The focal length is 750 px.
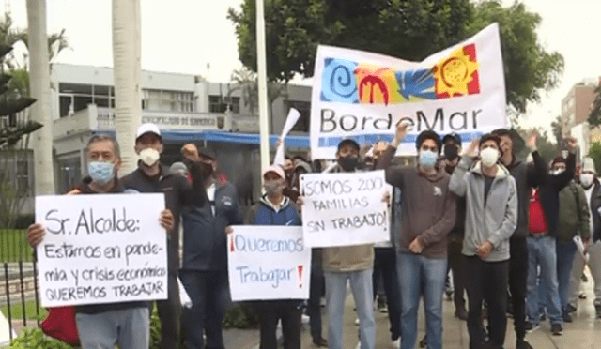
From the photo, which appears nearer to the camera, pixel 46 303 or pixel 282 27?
pixel 46 303

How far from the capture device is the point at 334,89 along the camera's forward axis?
7.59 metres

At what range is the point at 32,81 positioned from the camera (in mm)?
15641

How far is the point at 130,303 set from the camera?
15.2 ft

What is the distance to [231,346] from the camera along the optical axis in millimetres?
7512

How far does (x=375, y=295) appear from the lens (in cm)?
834

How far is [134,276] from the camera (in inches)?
186

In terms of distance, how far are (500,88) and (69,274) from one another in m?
4.43

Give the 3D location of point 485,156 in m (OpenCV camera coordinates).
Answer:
(1.58, -0.16, 6.46)

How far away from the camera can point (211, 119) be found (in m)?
33.0

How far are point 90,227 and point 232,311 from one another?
3842 mm

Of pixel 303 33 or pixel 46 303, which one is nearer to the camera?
pixel 46 303

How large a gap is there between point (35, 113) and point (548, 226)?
11535mm

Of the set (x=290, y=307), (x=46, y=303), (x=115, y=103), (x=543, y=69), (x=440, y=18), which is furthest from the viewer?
(x=543, y=69)

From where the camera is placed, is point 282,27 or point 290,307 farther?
point 282,27

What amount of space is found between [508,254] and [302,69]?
65.6ft

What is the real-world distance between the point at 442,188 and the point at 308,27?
18.7 metres

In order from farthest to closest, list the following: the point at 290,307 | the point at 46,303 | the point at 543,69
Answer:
the point at 543,69, the point at 290,307, the point at 46,303

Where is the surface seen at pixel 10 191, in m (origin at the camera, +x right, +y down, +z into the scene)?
(-10.63, 0.64, 27.69)

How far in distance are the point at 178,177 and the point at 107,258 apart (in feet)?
2.89

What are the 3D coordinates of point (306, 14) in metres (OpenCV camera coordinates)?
(0.20, -5.14, 24.23)

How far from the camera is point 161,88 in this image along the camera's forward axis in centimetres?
4084

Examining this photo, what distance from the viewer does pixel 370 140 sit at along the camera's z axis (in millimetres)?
7359
